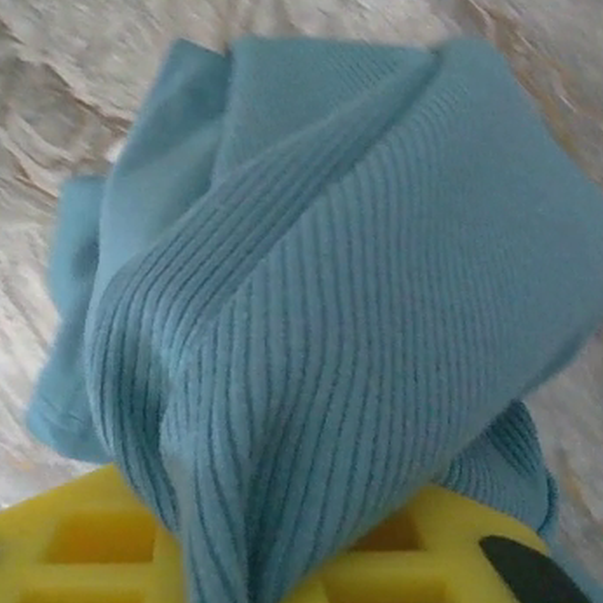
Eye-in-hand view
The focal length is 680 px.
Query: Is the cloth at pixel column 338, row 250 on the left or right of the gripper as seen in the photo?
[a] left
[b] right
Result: b
